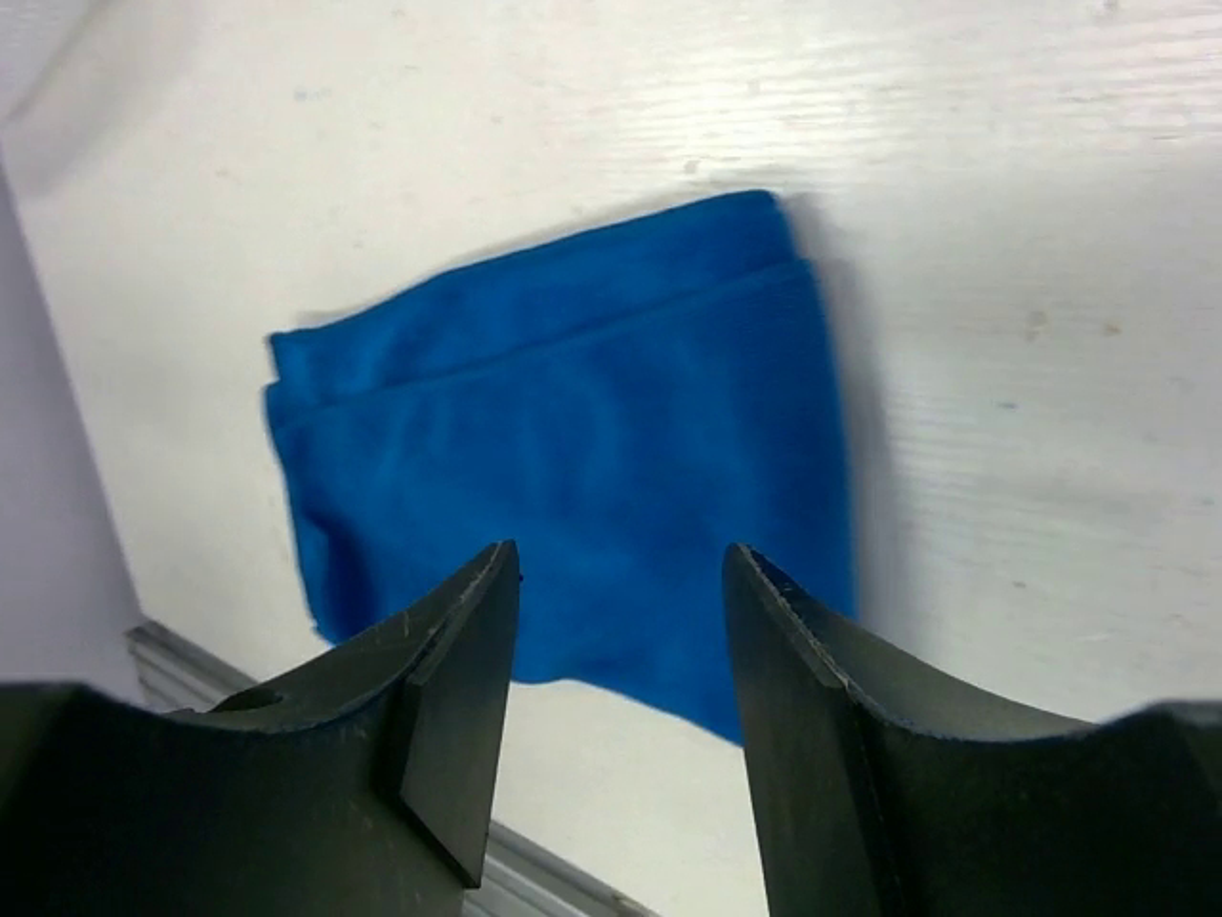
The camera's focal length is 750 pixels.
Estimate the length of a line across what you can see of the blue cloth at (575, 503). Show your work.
Actual size ≈ 15.9 cm
Opposite edges: (520, 252), (616, 690)
Size in pixels = √((616 − 520)² + (690 − 252)²) = 448 px
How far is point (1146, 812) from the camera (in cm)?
3.5
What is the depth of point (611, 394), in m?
0.239
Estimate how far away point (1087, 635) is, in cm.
18.9
